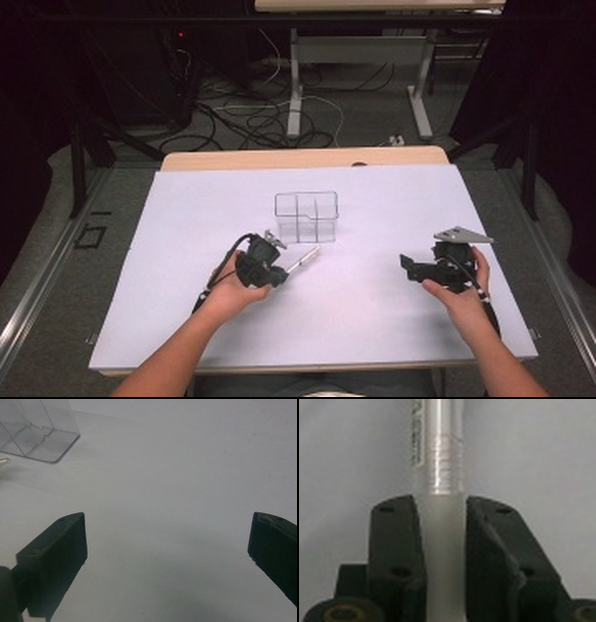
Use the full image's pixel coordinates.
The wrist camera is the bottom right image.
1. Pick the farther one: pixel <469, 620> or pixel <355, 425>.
pixel <355, 425>
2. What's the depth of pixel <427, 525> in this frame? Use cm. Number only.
10.0
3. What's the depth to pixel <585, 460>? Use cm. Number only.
14.0
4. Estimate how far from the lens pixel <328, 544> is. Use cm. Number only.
12.4
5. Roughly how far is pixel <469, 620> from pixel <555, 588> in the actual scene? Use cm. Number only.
2.3
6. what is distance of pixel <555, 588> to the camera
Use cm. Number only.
8.2
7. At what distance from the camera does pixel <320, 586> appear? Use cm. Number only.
12.1
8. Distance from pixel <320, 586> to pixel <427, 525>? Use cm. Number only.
3.7
